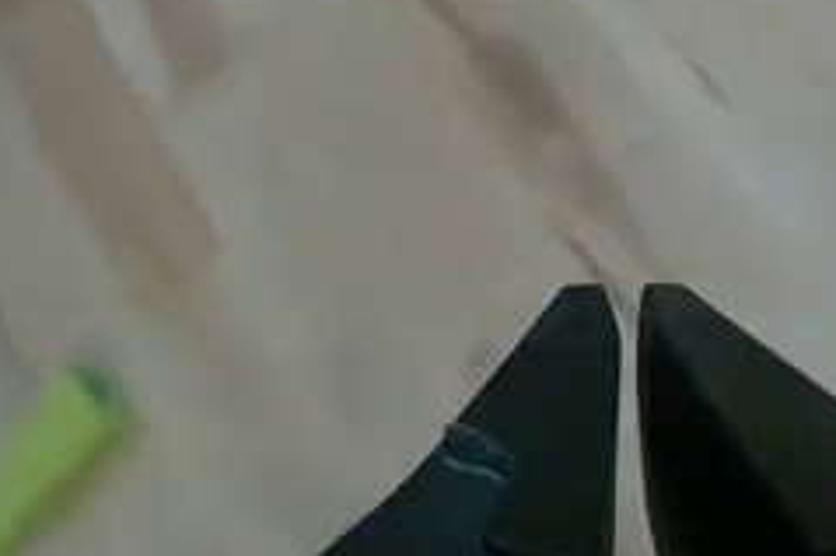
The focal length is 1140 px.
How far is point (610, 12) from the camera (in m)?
0.31
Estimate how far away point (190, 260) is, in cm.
36.0
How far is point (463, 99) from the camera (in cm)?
32.7
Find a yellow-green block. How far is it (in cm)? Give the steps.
Position in the image: (26, 484)
Endpoints: (0, 447), (64, 501)
Size in pixels = sqrt((64 - 0)^2 + (501 - 447)^2) = 84 px
Actual size ≈ 2.7 cm
Depth = focal length * actual size / size in pixels = 1140 * 2.7 / 84 = 36.6 cm
